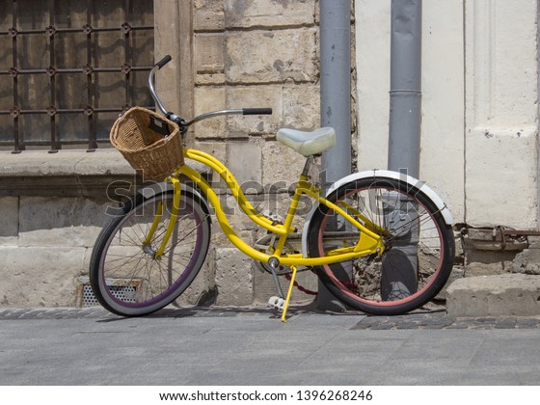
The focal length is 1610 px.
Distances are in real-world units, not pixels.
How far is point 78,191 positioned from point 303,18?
189 cm

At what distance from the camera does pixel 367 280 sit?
994 centimetres

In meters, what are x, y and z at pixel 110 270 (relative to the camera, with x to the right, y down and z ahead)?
(-0.99, 0.42, 9.96)

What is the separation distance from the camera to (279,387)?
5.96 metres

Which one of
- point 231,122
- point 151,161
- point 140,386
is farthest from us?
point 231,122

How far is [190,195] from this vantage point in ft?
30.4

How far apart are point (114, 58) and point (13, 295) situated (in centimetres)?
173

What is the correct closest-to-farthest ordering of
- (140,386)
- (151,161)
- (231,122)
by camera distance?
(140,386) < (151,161) < (231,122)

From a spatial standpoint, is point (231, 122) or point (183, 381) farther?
point (231, 122)

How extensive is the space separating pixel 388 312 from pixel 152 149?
1565 millimetres

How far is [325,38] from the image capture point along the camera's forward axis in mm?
9760

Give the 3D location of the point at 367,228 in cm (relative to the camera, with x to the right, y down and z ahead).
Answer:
(54, 14, 892)

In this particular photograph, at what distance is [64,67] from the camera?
11.0m

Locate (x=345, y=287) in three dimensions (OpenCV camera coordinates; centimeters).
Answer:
(42, 48, 901)

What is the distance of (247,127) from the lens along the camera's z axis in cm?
1018

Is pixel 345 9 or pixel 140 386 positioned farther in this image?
pixel 345 9

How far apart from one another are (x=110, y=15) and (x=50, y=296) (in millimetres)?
1925

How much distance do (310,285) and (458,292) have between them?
61.7 inches

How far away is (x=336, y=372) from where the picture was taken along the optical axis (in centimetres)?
638

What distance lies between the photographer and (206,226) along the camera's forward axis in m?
9.35

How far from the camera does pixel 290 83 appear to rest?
33.1 feet

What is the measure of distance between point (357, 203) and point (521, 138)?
1.10 metres

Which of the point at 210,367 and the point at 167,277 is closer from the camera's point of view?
the point at 210,367
